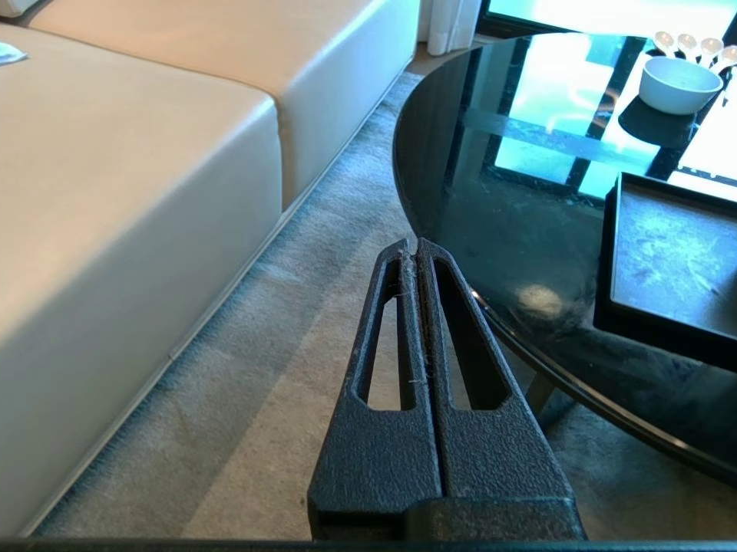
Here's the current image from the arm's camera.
[request] the depth at point (41,53)? Report lengths in metres. Round it.
[reply] 0.84 metres.
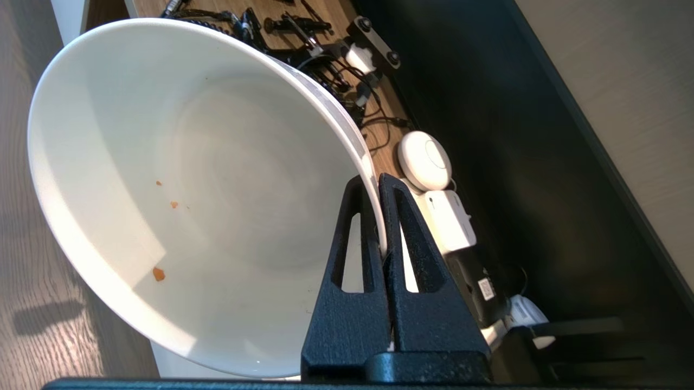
[request] the depth at point (541,312)? Report lengths in metres. Round it.
[reply] 0.53 metres.
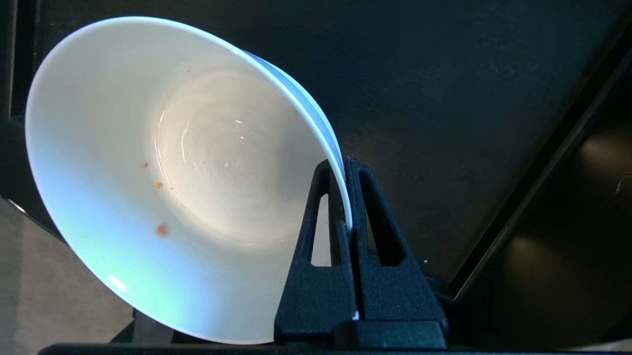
[request] the depth at point (549,176)? Report lengths in metres. Round it.
[reply] 0.22 metres.
